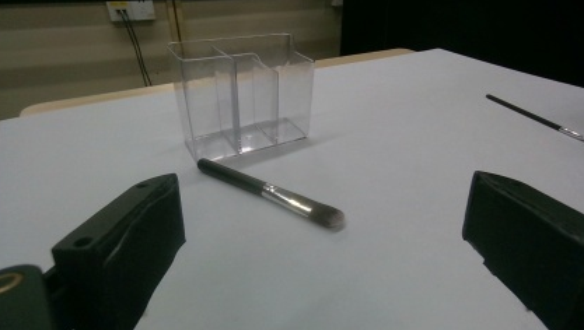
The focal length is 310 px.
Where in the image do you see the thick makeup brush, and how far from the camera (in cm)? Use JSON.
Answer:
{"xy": [272, 193], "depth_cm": 25.2}

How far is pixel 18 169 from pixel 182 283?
0.700ft

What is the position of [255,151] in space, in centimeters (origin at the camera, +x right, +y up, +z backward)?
(-3.8, 1.4, -31.6)

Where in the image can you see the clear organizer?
(241, 95)

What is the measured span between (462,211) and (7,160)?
0.42 m

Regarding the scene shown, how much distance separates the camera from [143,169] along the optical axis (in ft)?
0.93

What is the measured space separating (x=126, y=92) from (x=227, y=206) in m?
0.35

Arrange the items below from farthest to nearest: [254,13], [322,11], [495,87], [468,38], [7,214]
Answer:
[322,11]
[254,13]
[468,38]
[495,87]
[7,214]

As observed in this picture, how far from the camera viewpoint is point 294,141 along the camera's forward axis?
336 millimetres

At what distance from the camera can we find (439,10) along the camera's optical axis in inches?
47.82

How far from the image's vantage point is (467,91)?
0.48 meters

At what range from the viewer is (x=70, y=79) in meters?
1.21

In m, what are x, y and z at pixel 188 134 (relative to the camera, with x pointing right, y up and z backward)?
(-0.099, 0.029, -0.291)

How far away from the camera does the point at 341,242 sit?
22.2 cm

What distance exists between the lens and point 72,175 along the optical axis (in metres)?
0.27

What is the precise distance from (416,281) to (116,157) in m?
0.29

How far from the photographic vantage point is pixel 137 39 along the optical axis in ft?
4.24

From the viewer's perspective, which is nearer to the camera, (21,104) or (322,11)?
(21,104)

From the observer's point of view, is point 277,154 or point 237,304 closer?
point 237,304
